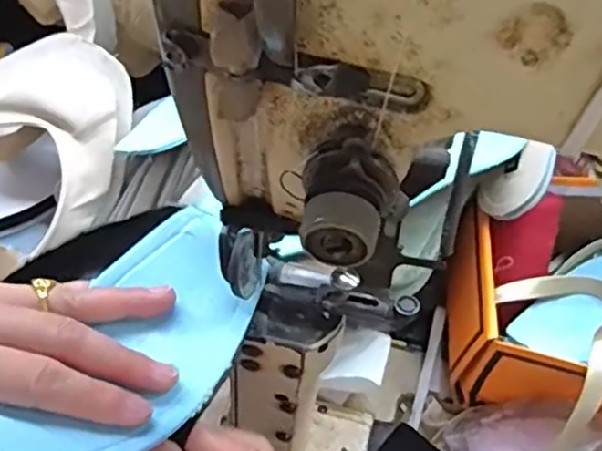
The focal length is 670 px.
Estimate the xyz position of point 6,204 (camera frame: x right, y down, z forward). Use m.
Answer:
(-0.244, -0.017, 0.543)

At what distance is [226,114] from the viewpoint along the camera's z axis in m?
0.18

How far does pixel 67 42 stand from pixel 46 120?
6.6 centimetres

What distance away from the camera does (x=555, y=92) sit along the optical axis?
165mm

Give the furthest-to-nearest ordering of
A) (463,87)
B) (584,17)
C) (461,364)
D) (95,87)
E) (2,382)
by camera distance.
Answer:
(95,87)
(461,364)
(2,382)
(463,87)
(584,17)

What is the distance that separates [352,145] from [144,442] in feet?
0.49

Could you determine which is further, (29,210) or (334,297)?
(29,210)

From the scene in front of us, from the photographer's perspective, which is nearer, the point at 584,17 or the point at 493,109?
the point at 584,17

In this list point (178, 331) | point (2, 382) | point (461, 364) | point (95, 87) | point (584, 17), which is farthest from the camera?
point (95, 87)

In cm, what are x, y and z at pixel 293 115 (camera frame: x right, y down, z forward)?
(-0.3, -3.1, 19.1)

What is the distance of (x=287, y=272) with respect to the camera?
0.33m

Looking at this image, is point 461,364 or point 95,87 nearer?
point 461,364

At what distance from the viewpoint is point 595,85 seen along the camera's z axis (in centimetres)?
15.9

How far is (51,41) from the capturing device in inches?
20.60

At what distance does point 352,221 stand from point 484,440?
327mm

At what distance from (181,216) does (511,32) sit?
20.4 cm

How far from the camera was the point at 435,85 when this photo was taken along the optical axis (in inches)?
6.72

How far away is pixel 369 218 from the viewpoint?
17.4 cm

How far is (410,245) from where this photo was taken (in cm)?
47.3

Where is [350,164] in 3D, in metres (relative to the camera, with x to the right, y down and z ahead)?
(0.012, -0.016, 0.177)

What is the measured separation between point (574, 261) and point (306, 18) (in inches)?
15.62

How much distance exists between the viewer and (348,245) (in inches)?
6.90

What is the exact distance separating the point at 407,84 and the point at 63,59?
0.41 metres
